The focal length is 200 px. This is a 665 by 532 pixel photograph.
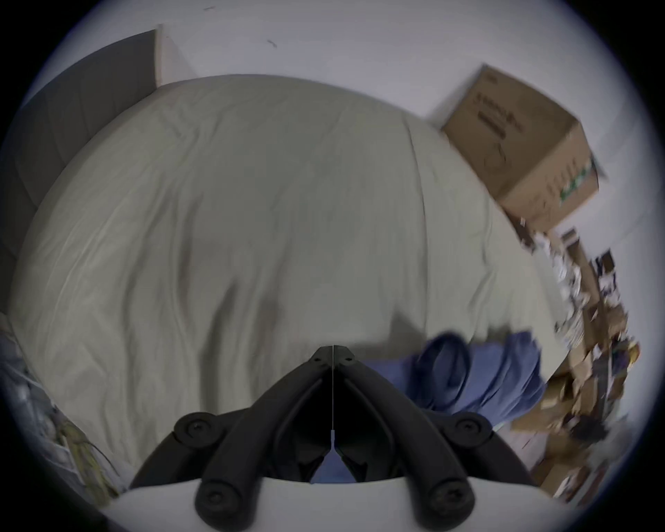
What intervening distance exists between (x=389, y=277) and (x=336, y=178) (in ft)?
0.609

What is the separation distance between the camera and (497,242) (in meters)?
0.389

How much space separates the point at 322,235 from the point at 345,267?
0.052m

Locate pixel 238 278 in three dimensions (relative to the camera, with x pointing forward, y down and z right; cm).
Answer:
(19.7, 1.3, -10.1)

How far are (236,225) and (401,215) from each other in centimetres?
25.1

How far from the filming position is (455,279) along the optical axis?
283 mm

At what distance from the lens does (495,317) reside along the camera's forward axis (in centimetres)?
27.6

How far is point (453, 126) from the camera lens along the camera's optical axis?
70.2 centimetres

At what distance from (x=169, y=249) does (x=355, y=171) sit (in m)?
0.317

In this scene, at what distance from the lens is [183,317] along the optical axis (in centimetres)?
16.2

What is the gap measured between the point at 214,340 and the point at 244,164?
268 millimetres

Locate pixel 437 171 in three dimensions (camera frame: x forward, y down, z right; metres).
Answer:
(0.439, -0.253, 0.278)

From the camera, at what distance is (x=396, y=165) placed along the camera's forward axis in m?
0.386

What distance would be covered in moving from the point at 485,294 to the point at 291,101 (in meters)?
0.691

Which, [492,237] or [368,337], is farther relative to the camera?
[492,237]

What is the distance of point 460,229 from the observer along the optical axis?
349 mm

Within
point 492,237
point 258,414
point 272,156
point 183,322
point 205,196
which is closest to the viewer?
point 258,414

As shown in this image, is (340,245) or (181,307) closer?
(181,307)

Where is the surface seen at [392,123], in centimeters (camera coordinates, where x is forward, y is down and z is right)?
(53.2, -48.6, 20.3)

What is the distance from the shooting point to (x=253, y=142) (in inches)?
12.10

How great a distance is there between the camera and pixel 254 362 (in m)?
0.164

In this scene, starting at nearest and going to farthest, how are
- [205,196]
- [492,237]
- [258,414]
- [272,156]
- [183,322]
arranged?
[258,414] < [183,322] < [205,196] < [272,156] < [492,237]

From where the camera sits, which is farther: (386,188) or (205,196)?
(386,188)
